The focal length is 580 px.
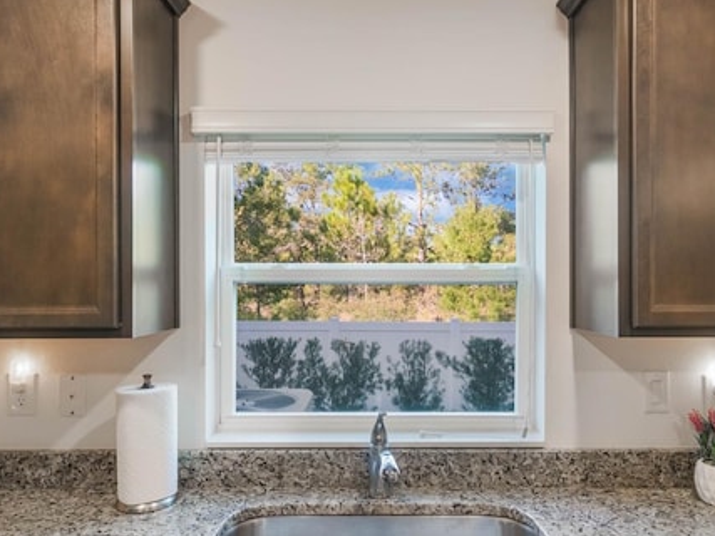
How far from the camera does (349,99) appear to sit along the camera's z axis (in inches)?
69.5

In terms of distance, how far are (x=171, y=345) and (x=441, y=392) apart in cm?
86

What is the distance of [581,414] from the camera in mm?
1737

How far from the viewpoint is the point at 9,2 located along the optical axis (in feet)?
4.81

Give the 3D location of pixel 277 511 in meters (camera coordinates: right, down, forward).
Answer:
(-0.22, 0.68, 1.61)

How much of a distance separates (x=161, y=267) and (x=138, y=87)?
1.60 ft

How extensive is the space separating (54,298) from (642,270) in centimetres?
145

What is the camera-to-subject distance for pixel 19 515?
1.55 metres

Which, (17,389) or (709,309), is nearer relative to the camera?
(709,309)

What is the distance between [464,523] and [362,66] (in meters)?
1.37

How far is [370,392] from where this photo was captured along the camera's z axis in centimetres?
188

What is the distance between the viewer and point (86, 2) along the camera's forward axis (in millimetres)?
1455

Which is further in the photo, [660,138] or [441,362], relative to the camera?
[441,362]

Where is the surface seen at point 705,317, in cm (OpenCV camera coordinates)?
(85, 12, 138)

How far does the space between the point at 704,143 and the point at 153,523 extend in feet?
5.49

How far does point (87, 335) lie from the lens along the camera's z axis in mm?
1474

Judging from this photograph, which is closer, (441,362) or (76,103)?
(76,103)

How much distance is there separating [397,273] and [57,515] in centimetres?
116

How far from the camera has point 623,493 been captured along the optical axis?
163 cm

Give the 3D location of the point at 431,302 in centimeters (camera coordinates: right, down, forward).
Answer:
(24, 11, 187)

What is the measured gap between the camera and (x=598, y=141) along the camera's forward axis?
1527mm
